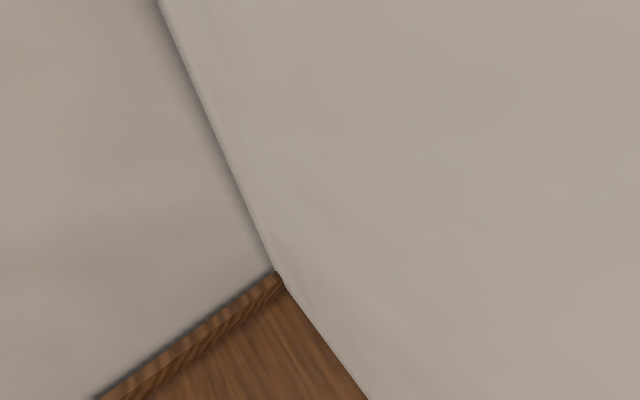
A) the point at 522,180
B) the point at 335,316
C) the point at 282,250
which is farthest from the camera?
the point at 282,250

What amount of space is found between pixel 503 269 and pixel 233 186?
21.82 inches

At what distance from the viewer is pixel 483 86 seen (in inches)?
3.04

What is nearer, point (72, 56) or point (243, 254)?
point (72, 56)

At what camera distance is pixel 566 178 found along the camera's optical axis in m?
0.072

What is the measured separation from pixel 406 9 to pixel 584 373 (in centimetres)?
16.5

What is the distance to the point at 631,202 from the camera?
0.210 feet

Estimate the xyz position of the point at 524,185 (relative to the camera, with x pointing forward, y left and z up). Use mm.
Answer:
(83, -72, 5)

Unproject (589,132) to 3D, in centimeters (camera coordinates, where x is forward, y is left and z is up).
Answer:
(6.4, -7.3, 1.8)

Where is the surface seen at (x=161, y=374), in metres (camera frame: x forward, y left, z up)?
(0.692, 0.466, -0.513)

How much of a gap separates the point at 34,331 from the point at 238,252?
0.412 m

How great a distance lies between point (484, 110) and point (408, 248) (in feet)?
0.319

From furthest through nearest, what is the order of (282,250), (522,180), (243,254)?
(243,254), (282,250), (522,180)

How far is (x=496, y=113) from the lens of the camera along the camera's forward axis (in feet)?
0.257

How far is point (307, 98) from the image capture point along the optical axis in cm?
15.9

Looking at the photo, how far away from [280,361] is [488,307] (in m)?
0.796

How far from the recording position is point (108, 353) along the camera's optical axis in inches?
23.70

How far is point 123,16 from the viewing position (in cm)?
31.5

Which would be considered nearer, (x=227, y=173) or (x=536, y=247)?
(x=536, y=247)

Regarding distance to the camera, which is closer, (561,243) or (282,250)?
(561,243)

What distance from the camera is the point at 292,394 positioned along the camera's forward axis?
68.6 cm

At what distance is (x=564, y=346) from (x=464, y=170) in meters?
0.088

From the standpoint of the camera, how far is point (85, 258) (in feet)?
1.464
